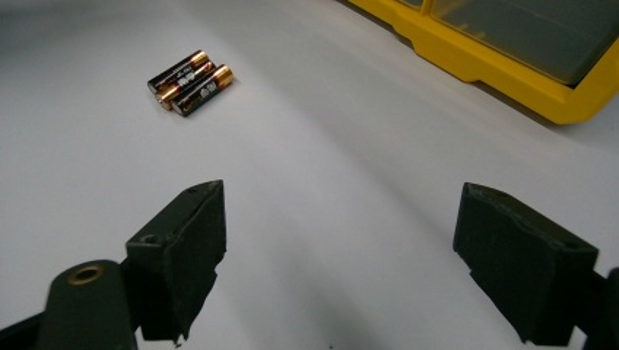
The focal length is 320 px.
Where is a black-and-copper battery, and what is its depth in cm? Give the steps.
Position in the image: (200, 91)
Opposite edges: (175, 110), (229, 69)
Apparent span = √((229 - 175)² + (110 - 69)²) = 68 px
Real span ≈ 5.0 cm
Depth = focal length · real span / apparent span = 320 · 5.0 / 68 = 23.5 cm
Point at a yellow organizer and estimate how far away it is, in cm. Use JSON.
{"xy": [564, 102], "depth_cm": 19.5}
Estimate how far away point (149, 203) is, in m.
0.187
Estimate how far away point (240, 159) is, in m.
0.203
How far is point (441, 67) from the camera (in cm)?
24.9
